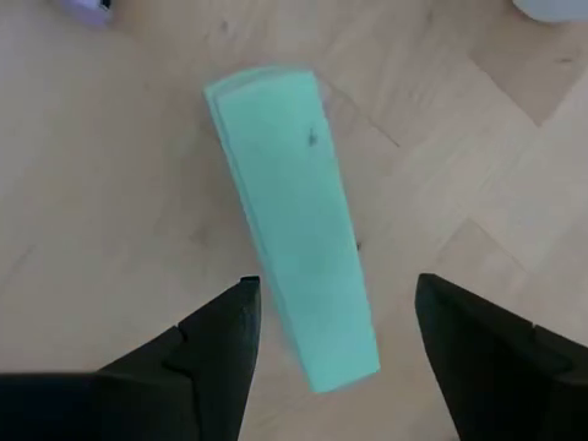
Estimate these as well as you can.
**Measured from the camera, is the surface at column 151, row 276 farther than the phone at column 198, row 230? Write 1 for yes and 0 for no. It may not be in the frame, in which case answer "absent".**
absent

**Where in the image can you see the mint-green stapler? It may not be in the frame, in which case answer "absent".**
column 292, row 221

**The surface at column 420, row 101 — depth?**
about 165 millimeters

